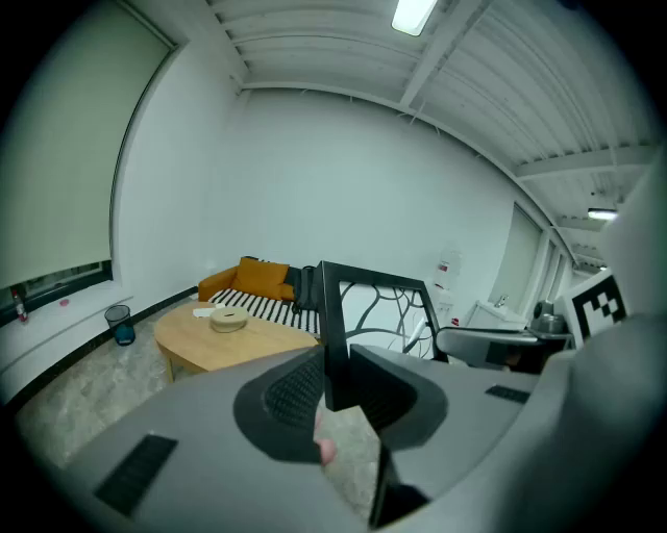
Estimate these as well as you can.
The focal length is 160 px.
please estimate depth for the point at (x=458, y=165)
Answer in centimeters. Close to 147.1 cm.
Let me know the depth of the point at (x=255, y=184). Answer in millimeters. I'd say 1511 mm.
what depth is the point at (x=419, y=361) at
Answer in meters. That's 0.078 m.
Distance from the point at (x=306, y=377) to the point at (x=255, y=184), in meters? It's about 1.927 m.
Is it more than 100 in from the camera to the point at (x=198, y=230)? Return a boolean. false
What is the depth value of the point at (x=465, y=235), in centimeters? I'd estimate 165.2 cm.
